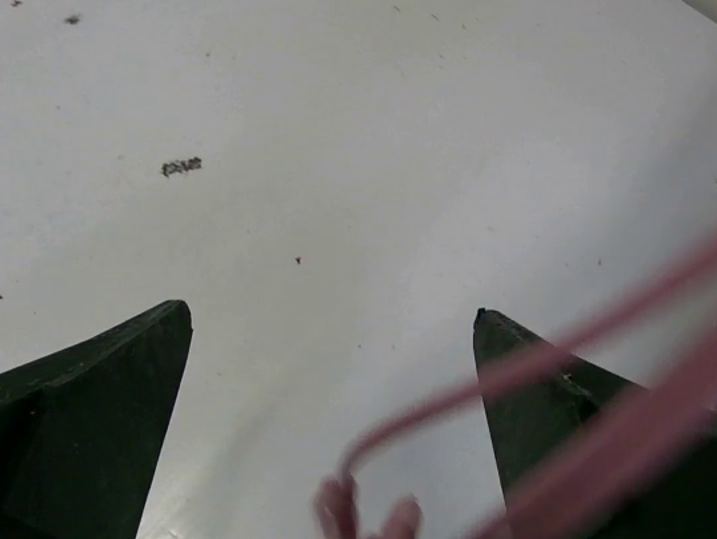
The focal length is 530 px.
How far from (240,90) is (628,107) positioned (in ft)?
1.156

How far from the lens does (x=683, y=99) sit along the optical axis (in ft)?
1.655

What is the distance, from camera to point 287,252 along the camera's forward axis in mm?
355

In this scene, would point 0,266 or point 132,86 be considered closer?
point 0,266

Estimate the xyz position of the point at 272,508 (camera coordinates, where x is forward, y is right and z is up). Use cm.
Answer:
(28.6, -4.7, -13.0)

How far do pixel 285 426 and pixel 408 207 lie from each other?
179 millimetres

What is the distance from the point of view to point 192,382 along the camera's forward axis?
0.307 metres

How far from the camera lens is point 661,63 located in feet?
1.715

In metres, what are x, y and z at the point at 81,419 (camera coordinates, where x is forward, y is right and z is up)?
(0.092, -0.049, -0.027)

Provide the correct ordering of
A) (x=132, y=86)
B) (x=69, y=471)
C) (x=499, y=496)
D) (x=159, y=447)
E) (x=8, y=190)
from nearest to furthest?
(x=69, y=471)
(x=159, y=447)
(x=499, y=496)
(x=8, y=190)
(x=132, y=86)

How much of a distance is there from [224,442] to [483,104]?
1.115ft

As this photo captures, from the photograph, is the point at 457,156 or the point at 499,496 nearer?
the point at 499,496

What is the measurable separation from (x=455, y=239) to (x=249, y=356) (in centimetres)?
16.9

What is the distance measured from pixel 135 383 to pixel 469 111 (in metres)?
0.395

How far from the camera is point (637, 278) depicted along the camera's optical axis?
1.312ft

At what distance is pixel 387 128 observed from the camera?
0.419 meters

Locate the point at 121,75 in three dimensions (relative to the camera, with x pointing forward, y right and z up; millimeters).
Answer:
(395, -182, 149)

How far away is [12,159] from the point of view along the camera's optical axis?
1.138 feet

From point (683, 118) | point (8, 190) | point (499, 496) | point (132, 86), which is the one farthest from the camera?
point (683, 118)

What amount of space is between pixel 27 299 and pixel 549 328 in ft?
1.107

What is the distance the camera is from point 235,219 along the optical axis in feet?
1.176

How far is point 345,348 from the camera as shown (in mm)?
333

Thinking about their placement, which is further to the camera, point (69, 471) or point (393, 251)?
point (393, 251)
